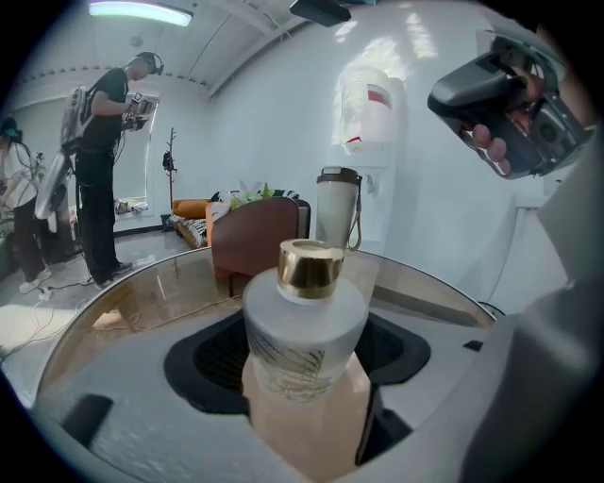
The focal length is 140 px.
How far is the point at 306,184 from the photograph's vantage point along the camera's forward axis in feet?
3.465

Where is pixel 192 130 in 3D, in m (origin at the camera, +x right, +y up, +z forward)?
(-2.036, 2.040, 1.862)

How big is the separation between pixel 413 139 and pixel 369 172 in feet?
1.508

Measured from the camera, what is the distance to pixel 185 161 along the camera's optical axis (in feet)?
6.396

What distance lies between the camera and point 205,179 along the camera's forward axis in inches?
89.98

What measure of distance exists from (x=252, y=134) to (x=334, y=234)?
170.5cm

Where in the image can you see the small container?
[304,325]

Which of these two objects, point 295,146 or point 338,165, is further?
point 295,146

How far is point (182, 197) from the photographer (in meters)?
2.086

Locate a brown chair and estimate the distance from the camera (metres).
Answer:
[254,237], 0.211 metres

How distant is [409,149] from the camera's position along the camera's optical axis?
0.603m

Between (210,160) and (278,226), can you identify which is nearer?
(278,226)

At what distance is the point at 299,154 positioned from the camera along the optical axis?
1038 millimetres

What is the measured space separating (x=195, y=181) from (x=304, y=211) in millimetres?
3015

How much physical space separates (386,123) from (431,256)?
737 millimetres

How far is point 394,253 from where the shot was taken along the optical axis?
0.759m

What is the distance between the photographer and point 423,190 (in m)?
0.609

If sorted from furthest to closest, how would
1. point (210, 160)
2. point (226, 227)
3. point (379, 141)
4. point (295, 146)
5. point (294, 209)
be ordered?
1. point (210, 160)
2. point (295, 146)
3. point (379, 141)
4. point (226, 227)
5. point (294, 209)

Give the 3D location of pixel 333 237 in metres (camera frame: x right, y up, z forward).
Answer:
(0.063, 0.005, 0.283)
